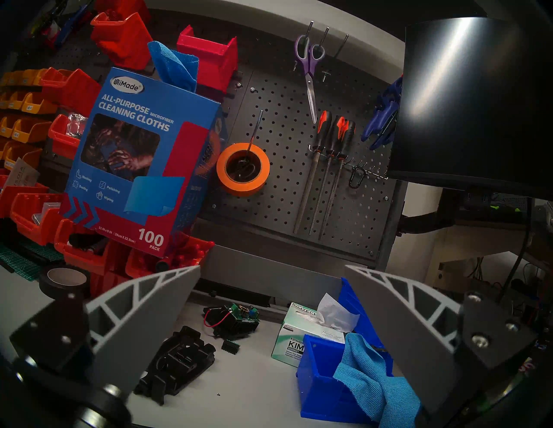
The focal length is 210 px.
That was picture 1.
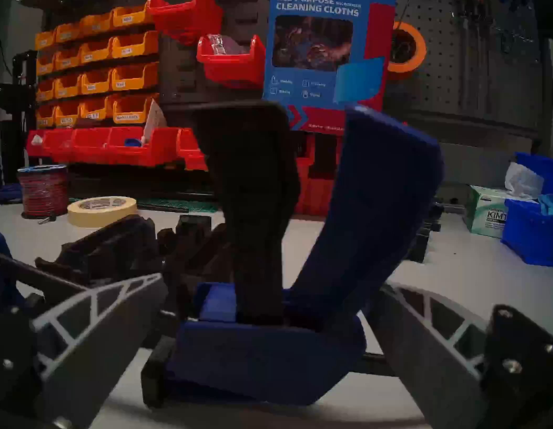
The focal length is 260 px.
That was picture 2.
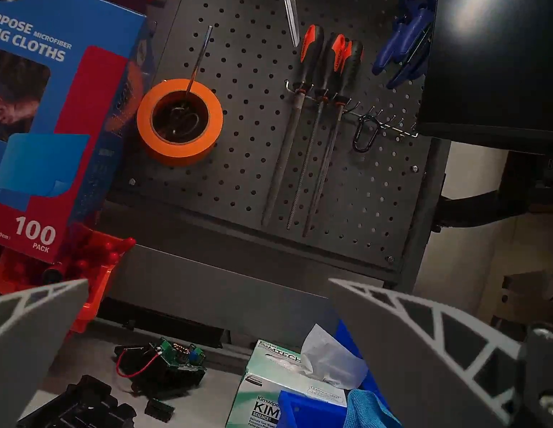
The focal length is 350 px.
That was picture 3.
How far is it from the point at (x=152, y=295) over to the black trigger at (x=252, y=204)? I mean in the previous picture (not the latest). about 5.2 centimetres
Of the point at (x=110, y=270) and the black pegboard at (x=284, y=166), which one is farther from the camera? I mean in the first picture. the black pegboard at (x=284, y=166)
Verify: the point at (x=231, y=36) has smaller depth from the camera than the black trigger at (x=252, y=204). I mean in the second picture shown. nope
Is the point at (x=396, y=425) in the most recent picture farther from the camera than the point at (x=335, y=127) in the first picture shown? nope
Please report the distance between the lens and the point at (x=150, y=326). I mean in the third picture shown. about 56.6 centimetres
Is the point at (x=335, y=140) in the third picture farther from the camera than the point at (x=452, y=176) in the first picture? yep
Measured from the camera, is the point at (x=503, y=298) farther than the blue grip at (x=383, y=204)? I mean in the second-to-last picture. yep
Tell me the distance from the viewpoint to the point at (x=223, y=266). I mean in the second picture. about 19.6 centimetres
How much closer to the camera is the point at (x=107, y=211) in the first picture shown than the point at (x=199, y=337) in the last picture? 32.5 centimetres
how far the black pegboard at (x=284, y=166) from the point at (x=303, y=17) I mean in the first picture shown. about 58.7 centimetres
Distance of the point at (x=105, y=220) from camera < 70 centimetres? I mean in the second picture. yep
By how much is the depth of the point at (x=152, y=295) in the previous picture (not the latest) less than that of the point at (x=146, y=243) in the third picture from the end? 19.4 centimetres
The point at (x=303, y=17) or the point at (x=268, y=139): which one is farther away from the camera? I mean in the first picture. the point at (x=303, y=17)
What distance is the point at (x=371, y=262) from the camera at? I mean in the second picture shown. about 7.5 centimetres
